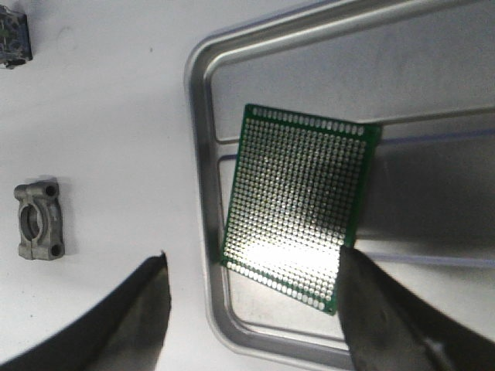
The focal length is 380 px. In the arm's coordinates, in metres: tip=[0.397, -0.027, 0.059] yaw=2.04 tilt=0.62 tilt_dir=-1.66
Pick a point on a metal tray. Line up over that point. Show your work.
Metal tray: pixel (406, 66)
Spot straight below the gripper: (317, 246)
Error right in the image ≈ 0.035 m
Error up in the image ≈ 0.069 m
Image right, in the arm's axes = (cos(yaw), sin(yaw)) = (cos(2.04), sin(2.04)) = (-0.452, 0.892)
Image up, in the arm's axes = (-sin(yaw), cos(yaw)) = (-0.892, -0.452)
Move = error right × image right + error up × image up = 0.035 × (-0.452, 0.892) + 0.069 × (-0.892, -0.452) = (-0.077, 0.000) m
New position = tip + move = (0.397, -0.027) + (-0.077, 0.000) = (0.320, -0.027) m
Distance to move = √((-0.077)² + 0.000²) = 0.077 m
Already lined up (within 0.02 m)? 0.077 ≥ 0.02, so no
